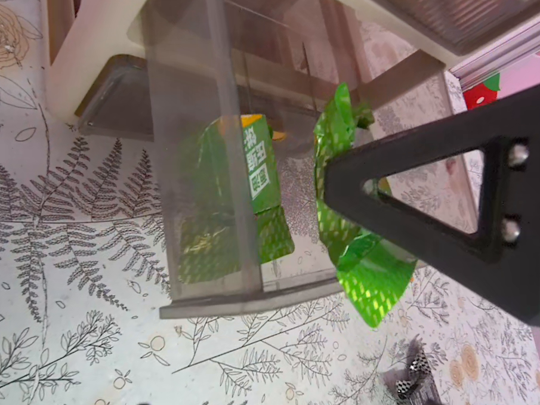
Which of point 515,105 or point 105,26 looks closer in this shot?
point 515,105

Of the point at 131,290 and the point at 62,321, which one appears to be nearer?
the point at 62,321

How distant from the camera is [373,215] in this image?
129 mm

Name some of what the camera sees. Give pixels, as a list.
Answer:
- pulled-out drawer [208, 117]

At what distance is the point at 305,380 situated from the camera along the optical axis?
0.296 meters

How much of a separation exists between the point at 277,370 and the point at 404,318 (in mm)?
180

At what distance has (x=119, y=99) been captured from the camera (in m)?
0.216

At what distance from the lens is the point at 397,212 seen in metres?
0.126

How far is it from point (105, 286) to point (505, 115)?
20.9 centimetres

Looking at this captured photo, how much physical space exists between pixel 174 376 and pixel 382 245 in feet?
0.518

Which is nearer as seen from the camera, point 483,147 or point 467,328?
point 483,147

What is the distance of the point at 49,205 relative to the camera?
22.5 centimetres

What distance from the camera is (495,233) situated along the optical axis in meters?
0.105

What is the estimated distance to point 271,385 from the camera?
0.906ft

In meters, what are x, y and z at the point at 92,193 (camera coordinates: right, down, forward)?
(-0.102, -0.005, 0.241)

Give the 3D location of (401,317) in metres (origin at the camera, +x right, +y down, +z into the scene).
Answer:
(0.135, 0.110, 0.402)

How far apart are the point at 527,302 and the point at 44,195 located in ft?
0.743

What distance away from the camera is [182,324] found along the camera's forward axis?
25.0 centimetres
